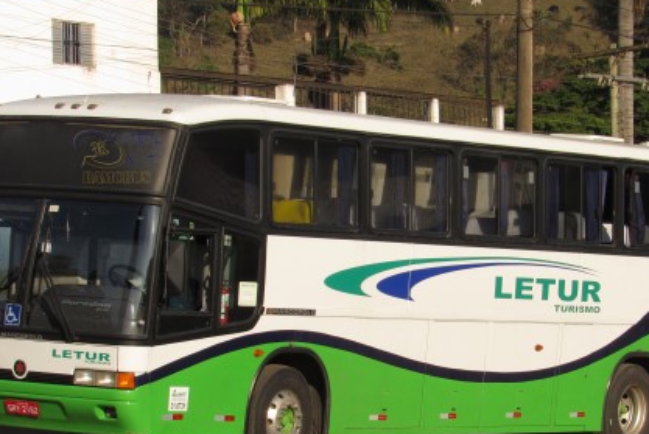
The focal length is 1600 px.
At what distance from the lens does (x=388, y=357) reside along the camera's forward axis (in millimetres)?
16504

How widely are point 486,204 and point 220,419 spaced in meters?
4.49

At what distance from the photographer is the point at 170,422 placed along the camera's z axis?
14.3 metres

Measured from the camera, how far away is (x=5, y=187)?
14.9 m

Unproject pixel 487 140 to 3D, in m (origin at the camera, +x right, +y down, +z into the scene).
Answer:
(1.82, -0.85, 17.73)

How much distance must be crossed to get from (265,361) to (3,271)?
2.57 metres

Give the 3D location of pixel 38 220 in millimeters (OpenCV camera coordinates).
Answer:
(-2578, 28, 14508)

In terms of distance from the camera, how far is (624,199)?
1936 cm

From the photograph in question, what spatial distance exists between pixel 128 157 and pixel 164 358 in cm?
184

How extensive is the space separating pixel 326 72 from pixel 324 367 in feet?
106

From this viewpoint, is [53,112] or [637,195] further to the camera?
[637,195]

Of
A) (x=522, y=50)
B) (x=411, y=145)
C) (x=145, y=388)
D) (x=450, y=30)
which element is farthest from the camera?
(x=450, y=30)

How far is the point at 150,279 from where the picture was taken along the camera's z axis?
14.1 m

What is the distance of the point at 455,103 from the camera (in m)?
50.0

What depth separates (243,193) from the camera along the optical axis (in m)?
15.0

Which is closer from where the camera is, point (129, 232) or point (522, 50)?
point (129, 232)

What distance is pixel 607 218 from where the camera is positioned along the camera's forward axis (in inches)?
756

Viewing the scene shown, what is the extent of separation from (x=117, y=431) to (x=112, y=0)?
2741cm

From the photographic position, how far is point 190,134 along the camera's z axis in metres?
14.6

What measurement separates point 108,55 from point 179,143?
2619 centimetres

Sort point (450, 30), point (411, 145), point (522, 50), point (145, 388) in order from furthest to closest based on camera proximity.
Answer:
point (450, 30), point (522, 50), point (411, 145), point (145, 388)

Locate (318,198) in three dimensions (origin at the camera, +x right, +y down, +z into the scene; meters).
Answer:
(-0.06, -0.18, 15.76)

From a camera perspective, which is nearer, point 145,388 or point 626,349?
point 145,388
